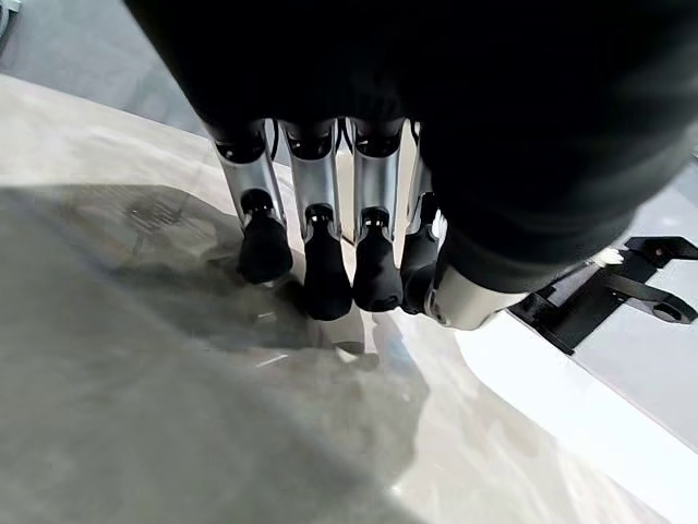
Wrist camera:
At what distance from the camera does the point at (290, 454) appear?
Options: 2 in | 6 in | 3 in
3 in
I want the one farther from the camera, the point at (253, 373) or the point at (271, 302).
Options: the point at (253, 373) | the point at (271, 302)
the point at (271, 302)
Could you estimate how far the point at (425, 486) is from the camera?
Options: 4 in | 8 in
4 in
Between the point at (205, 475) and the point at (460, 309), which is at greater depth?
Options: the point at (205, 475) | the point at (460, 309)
the point at (460, 309)
